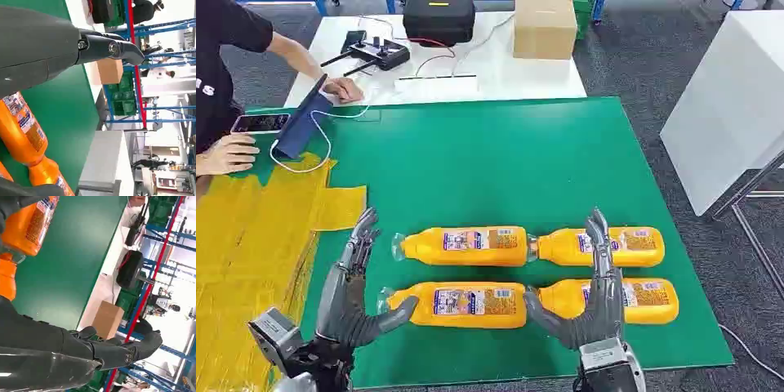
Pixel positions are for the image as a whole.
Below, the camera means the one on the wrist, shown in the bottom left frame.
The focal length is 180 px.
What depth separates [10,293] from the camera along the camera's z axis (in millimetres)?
349

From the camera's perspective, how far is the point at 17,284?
45.0cm

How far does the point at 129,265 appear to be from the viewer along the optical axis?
119.0 cm

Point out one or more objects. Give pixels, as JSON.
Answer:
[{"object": "bottle", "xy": [28, 226]}]

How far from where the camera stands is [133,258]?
1.198 metres

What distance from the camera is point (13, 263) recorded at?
1.166ft
